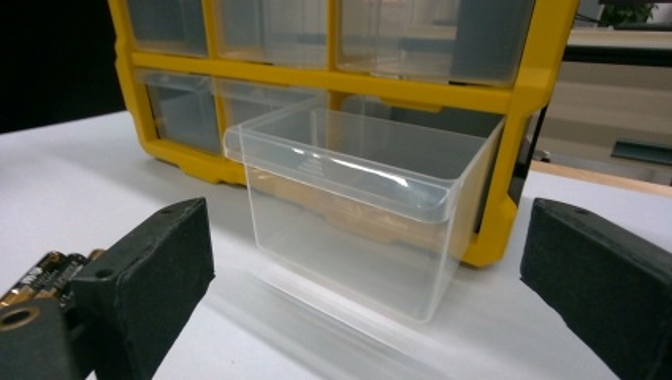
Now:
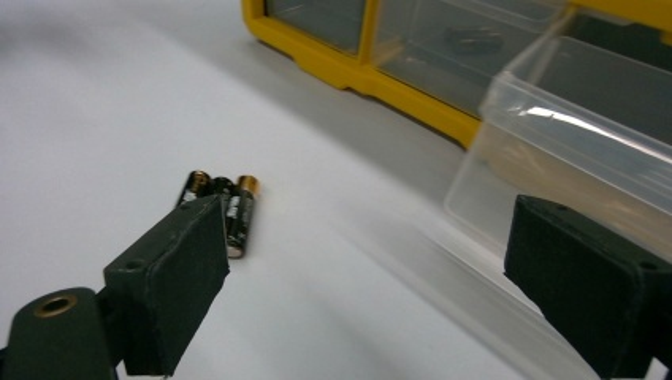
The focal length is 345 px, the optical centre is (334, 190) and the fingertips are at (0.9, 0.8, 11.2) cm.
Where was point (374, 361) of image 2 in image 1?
out of view
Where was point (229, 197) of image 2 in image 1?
[75, 266]
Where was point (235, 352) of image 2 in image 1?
out of view
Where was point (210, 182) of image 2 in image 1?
[62, 259]
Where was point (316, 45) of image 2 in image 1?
[194, 153]
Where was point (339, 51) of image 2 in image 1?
[213, 155]
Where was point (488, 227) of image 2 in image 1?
[302, 258]
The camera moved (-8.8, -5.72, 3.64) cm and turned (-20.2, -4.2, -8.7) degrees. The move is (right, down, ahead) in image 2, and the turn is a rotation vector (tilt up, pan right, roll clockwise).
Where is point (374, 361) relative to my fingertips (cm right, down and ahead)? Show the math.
Same point in image 1: out of view, so can't triangulate
Depth by eye ≈ 15.0 cm
Right of the camera = (x − centre x) × depth ÷ focal length = (374 − 334) × 15.0 ÷ 345 = 1.7 cm
Down from the camera = (y − centre y) × depth ÷ focal length = (361 − 190) × 15.0 ÷ 345 = 7.4 cm
Offset = (right, down, depth) − fingertips = (1.7, 7.4, 15.0) − (0.9, 0.8, 11.2) = (0.8, 6.6, 3.8) cm
Would the fingertips close on that exact spot? no
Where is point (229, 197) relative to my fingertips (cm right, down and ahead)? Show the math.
Same point in image 1: (75, 266)
Lens distortion: small
Corrected for the turn = (75, 266) rotated by (20.2, 4.2, 8.7) degrees = (112, 106)
Disparity in x = 112 − 229 = -117 px
Pixels from centre = 112 − 334 = -222 px
Depth = (focal length × move right − pixels from centre × move ahead) ÷ disparity = (345 × (-8.8) − (-222) × 3.64) ÷ (-117) = (-3036 − (-808.08)) ÷ (-117) = -2227.92 ÷ (-117) = 19.0 cm
Right of the camera = (x − centre x) × depth ÷ focal length = (229 − 334) × 19.0 ÷ 345 = -5.8 cm
Down from the camera = (y − centre y) × depth ÷ focal length = (197 − 190) × 19.0 ÷ 345 = 0.4 cm
Offset = (right, down, depth) − fingertips = (-5.8, 0.4, 19.0) − (0.9, 0.8, 11.2) = (-6.7, -0.4, 7.8) cm
Would the fingertips close on that exact spot? no
